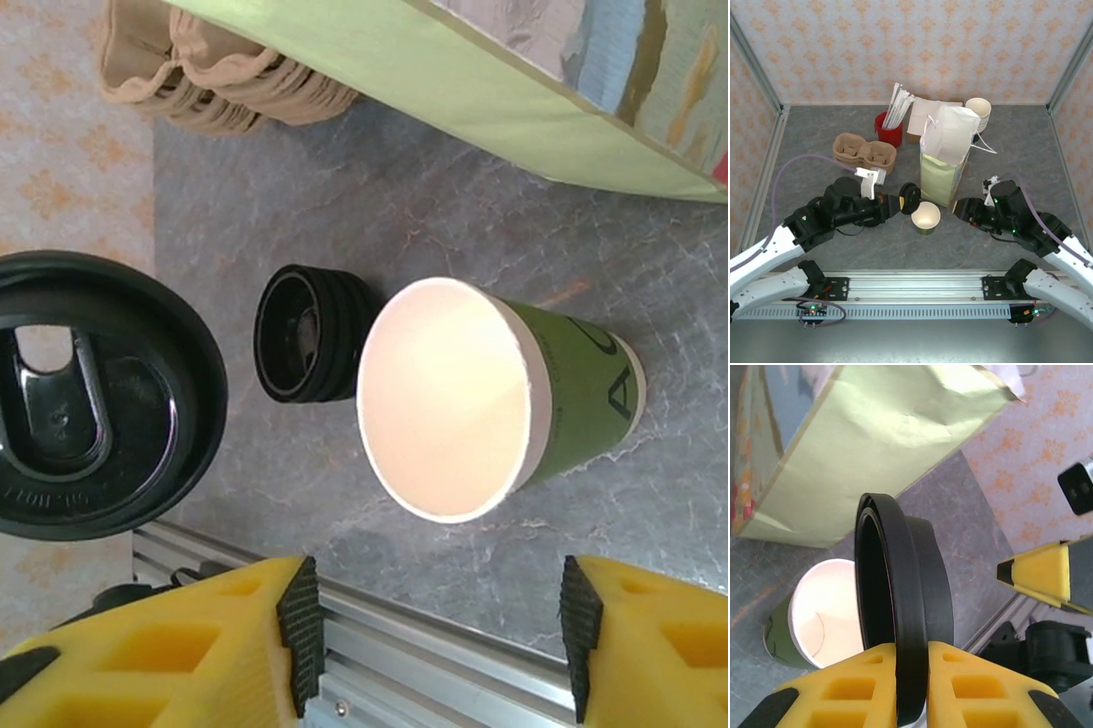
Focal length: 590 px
- left or right from the gripper to the cup at (583, 402): right
- tool tip to the cup at (583, 402) along axis: 0.120 m
- the held lid at (74, 393) left/right from fingers: 0.102 m left
- remaining stroke from fingertips to the held lid at (74, 393): 0.075 m
